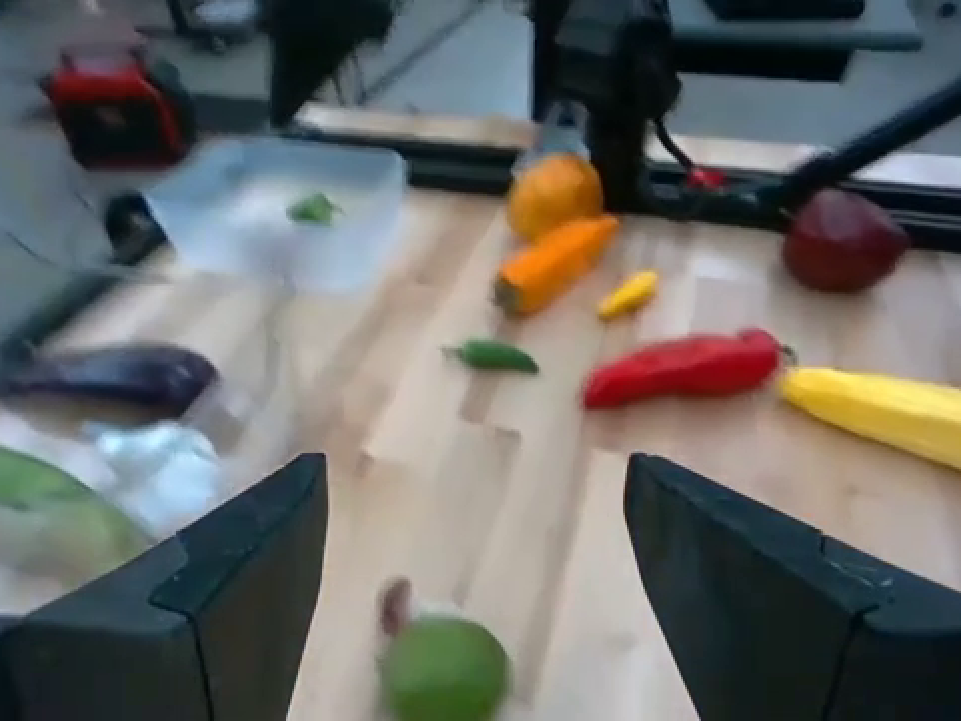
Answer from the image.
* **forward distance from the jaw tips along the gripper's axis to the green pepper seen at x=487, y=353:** 12.4 in
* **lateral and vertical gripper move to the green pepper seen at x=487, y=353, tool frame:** 1.3 in to the right and 3.3 in down
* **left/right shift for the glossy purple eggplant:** 6.9 in to the left
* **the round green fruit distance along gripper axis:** 4.1 in
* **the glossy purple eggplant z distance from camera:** 15.7 in
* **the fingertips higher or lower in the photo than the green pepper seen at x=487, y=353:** Lower
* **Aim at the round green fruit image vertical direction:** Down
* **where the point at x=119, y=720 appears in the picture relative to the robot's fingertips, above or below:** Below
